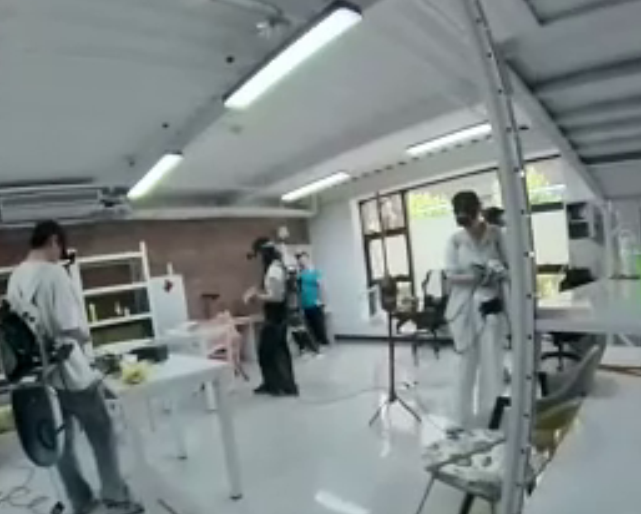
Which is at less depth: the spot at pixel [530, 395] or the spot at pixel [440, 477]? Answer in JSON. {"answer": "spot at pixel [530, 395]"}
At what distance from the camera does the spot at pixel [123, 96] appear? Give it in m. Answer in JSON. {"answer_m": 2.95}
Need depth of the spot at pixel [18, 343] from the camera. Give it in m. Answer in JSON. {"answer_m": 1.40}
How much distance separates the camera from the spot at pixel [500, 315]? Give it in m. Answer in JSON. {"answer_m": 2.52}
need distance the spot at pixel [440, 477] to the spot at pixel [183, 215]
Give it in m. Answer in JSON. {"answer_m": 4.92}
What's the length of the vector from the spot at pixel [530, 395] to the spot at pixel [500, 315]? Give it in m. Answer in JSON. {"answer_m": 2.15}
